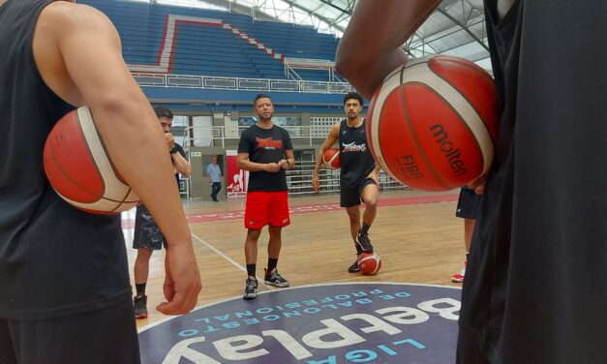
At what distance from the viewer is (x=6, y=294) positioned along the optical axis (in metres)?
1.00

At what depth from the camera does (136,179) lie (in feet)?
3.17

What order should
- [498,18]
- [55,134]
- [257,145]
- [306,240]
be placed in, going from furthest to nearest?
[306,240] → [257,145] → [55,134] → [498,18]

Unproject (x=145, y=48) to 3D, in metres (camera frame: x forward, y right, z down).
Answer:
(19.83, -7.20, -6.07)

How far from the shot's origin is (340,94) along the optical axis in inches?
755

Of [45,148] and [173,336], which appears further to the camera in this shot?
[173,336]

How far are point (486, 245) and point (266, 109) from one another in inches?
143

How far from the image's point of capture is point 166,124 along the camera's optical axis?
3633 millimetres

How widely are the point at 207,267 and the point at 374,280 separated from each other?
2.02m

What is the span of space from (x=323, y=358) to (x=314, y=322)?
0.58 metres

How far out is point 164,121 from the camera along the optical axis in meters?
3.60

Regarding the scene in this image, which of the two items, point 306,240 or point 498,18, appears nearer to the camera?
point 498,18

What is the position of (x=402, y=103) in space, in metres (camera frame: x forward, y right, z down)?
(1.01, 0.23, -0.18)

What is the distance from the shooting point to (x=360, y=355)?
2.56 m

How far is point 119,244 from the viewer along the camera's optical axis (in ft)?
3.72

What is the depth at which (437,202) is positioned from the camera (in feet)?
37.8

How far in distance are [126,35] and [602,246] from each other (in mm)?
22487

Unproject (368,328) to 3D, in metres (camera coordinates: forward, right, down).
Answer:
(2.97, 0.44, 1.00)

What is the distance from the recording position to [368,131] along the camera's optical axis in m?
1.13

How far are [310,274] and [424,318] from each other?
1.69 meters

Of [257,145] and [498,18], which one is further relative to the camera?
[257,145]

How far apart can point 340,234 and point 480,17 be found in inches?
780

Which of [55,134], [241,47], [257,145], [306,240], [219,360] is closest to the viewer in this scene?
[55,134]
